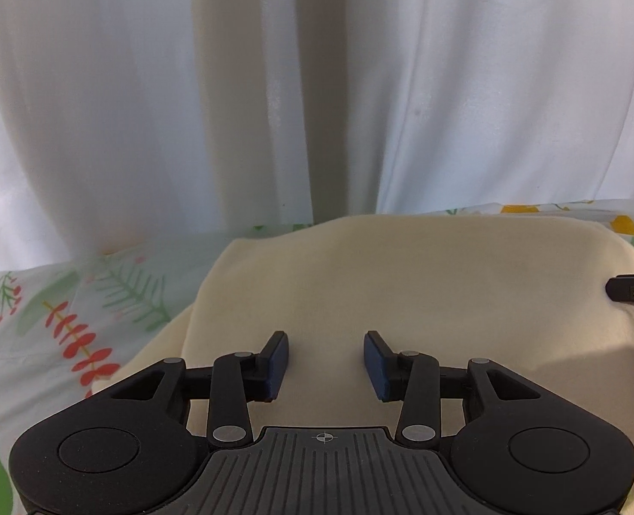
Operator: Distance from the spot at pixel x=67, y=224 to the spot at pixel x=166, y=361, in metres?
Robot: 0.253
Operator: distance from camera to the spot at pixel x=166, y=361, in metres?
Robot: 0.091
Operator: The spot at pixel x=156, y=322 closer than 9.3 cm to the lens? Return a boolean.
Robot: false
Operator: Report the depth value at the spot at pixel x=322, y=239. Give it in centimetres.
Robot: 20.1
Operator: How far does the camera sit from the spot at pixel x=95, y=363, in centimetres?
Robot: 16.9
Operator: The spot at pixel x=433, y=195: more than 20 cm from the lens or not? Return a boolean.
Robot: true
